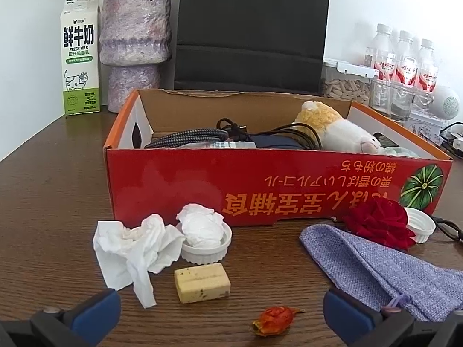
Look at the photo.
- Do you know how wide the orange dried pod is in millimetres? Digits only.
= 24
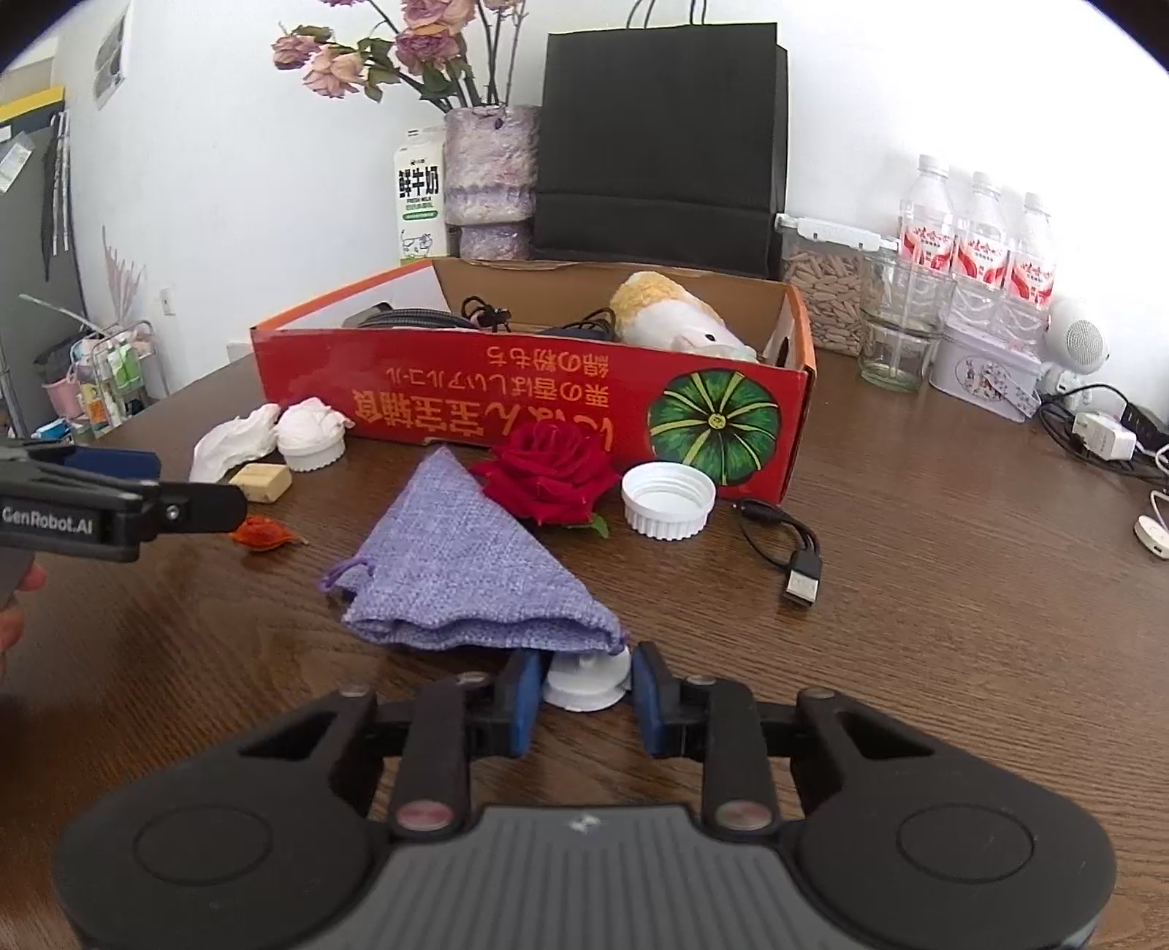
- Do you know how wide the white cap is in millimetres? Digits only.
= 40
